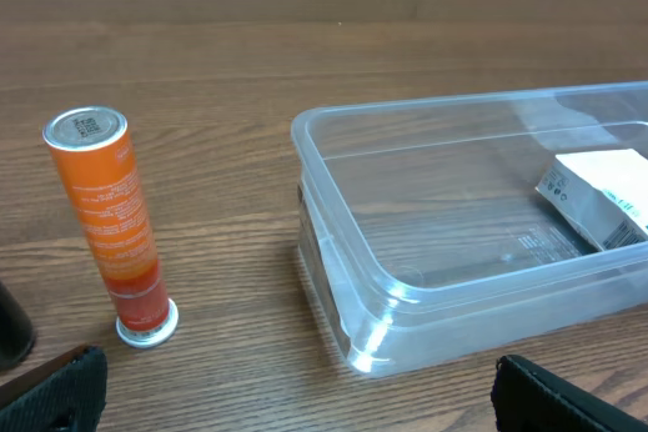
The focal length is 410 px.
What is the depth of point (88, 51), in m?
0.454
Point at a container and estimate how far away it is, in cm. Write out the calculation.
Location: (453, 269)
Edge pixels: (491, 94), (512, 339)
Size in the image = √((512 − 491)² + (339 − 94)²) = 246 px
Physical size ≈ 16.1 cm
Depth = focal length × physical size / size in the image = 410 × 16.1 / 246 = 26.8 cm
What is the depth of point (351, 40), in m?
0.540
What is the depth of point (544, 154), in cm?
32.8
